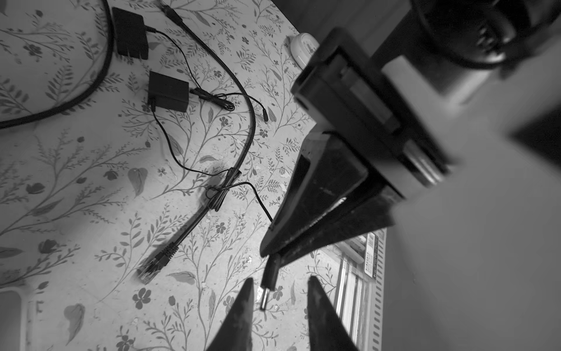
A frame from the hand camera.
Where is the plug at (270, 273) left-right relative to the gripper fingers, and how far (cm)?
Left: 0.5 centimetres

